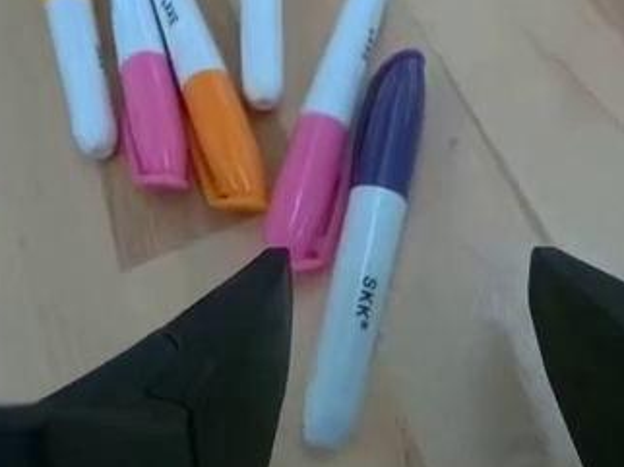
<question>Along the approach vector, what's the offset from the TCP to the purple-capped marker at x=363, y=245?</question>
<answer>0.017 meters more.</answer>
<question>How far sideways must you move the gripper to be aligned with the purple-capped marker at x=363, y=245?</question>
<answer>It's 0.008 meters to the left.</answer>
